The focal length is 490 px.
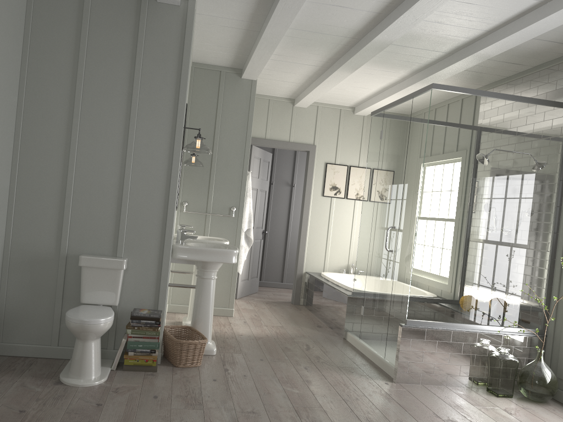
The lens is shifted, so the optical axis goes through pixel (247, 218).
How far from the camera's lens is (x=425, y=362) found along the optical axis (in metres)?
3.82

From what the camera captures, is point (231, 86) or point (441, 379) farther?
point (231, 86)

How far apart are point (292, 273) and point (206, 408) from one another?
5135 mm

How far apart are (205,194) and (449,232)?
2.63 metres

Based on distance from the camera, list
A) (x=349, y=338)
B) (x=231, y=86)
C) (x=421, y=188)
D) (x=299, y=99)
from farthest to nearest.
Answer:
1. (x=299, y=99)
2. (x=231, y=86)
3. (x=349, y=338)
4. (x=421, y=188)

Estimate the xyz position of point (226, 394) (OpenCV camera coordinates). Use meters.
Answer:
(-0.14, 1.16, 3.22)

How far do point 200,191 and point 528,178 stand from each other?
125 inches

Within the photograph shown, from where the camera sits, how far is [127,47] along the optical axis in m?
3.56

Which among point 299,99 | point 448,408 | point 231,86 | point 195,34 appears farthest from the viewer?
point 299,99

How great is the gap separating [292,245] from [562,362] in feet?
15.1

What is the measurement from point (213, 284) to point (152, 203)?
0.91 m

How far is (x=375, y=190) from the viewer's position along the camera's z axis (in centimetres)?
471

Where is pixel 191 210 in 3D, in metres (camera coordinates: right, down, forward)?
(-0.63, -0.09, 5.42)

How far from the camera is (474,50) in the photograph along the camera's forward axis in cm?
396

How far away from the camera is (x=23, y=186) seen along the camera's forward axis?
349cm

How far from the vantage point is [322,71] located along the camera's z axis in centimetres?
520

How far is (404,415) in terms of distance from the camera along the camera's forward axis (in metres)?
3.18

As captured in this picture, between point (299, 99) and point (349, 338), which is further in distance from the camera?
point (299, 99)

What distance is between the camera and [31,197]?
11.5ft

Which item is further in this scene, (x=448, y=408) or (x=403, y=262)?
(x=403, y=262)

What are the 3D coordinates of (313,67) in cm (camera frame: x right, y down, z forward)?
(69, -158, 509)

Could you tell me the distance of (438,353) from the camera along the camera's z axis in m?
3.83

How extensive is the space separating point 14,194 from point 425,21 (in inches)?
130
